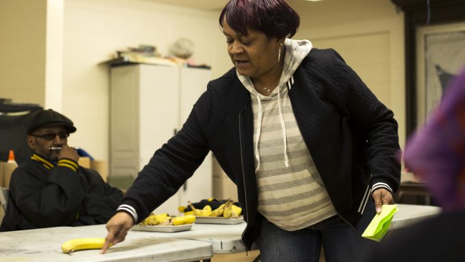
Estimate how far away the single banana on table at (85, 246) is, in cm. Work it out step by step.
Opposite edges: (60, 247), (105, 241)
Actual size ≈ 12.4 cm
Apparent size = √((105 − 60)² + (247 − 241)²) = 45 px
Focal length ≈ 660 px
Distance = focal length × actual size ÷ apparent size = 660 × 12.4 ÷ 45 = 181.9 cm
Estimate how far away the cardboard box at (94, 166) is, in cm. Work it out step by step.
Opposite edges: (79, 158), (108, 176)
Actual size ≈ 24.9 cm
Apparent size = √((108 − 79)² + (176 − 158)²) = 34 px
Distance = focal length × actual size ÷ apparent size = 660 × 24.9 ÷ 34 = 483.4 cm
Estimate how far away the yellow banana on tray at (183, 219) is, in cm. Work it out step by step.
Opposite edges: (170, 221), (195, 218)
Actual size ≈ 8.9 cm
Apparent size = √((195 − 170)² + (221 − 218)²) = 25 px
Distance = focal length × actual size ÷ apparent size = 660 × 8.9 ÷ 25 = 235.0 cm
